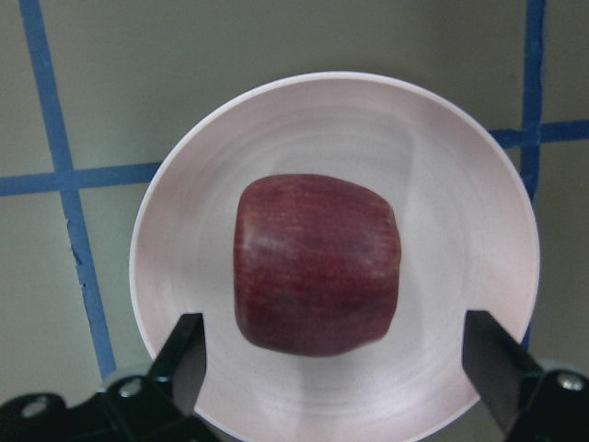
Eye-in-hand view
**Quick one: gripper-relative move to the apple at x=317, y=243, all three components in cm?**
left 0.6 centimeters, then up 3.1 centimeters, then forward 0.0 centimeters

